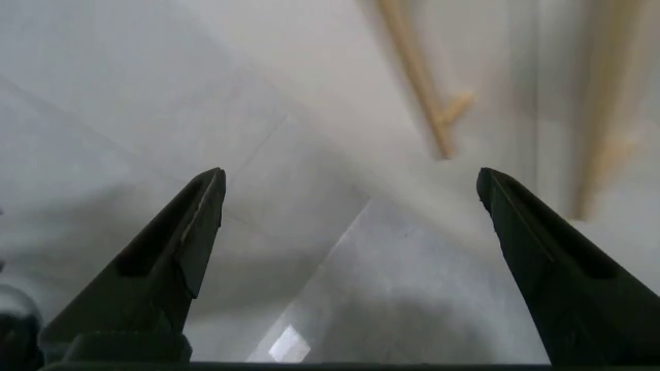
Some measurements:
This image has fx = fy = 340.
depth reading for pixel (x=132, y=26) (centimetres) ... 40
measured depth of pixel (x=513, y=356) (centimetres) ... 62
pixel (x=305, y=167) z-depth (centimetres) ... 67
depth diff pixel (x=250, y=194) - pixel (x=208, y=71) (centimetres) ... 14
